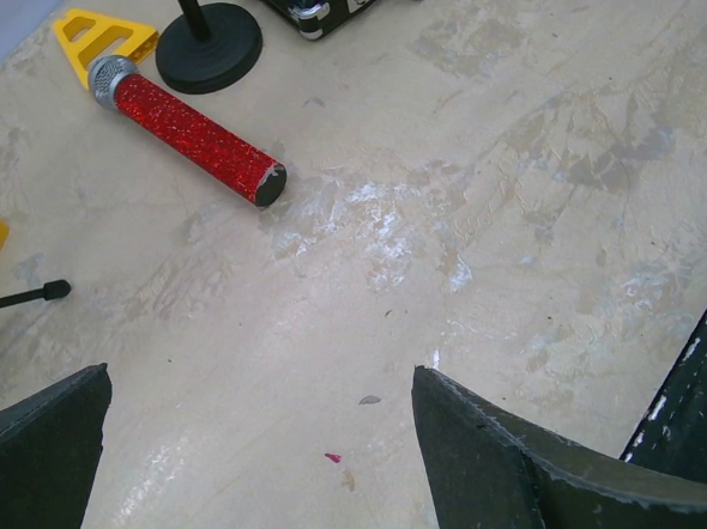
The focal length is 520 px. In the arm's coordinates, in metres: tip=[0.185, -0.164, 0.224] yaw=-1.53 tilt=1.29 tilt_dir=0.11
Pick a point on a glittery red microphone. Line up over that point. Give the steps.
Glittery red microphone: pixel (247, 170)
Where the gripper would land: (348, 462)
Error right in the image: about -0.065 m
Error up in the image: about 0.218 m
Image right, in the arm's axes = (cos(yaw), sin(yaw)) = (cos(-1.53), sin(-1.53)) = (0.041, -0.999)
Image up, in the arm's axes = (-sin(yaw), cos(yaw)) = (0.999, 0.041)
Move = error right * image right + error up * image up = -0.065 * (0.041, -0.999) + 0.218 * (0.999, 0.041) = (0.215, 0.074) m
New position = tip + move = (0.185, -0.164) + (0.215, 0.074) = (0.400, -0.090) m
Distance to move = sqrt(0.215^2 + 0.074^2) = 0.227 m
Lined up already (within 0.02 m)? 0.227 >= 0.02, so no
